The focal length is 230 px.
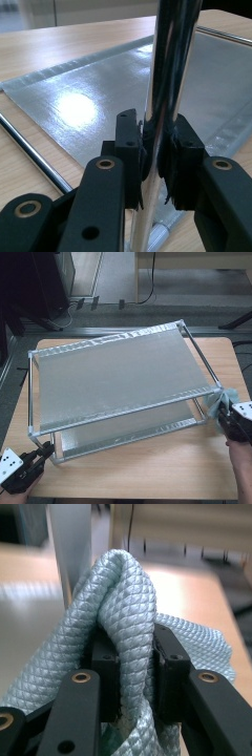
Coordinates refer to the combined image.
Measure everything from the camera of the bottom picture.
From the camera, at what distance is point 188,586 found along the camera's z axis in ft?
1.397

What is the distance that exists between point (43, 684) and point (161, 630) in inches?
2.12

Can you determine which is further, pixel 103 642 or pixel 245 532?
pixel 245 532

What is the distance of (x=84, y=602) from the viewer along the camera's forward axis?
0.311 ft

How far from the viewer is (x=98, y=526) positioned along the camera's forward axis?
111.17 inches

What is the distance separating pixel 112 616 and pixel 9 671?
0.198 m

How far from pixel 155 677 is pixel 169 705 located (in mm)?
11

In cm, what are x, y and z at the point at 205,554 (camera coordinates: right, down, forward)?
(80.5, -76.6, 237.0)

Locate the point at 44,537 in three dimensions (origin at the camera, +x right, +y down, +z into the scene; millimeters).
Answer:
(-716, -817, 1961)

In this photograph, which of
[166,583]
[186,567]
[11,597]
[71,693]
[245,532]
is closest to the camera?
[71,693]

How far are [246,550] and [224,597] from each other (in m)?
1.342

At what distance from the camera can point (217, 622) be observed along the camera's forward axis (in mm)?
347

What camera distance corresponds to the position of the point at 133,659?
3.07 inches

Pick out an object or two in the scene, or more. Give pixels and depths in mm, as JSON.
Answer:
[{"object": "folded pale blue cloth", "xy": [122, 609], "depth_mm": 86}]

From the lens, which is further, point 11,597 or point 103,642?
point 11,597

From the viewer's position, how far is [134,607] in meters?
0.084

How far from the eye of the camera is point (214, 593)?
41.4 centimetres

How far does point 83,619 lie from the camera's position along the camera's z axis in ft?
0.311
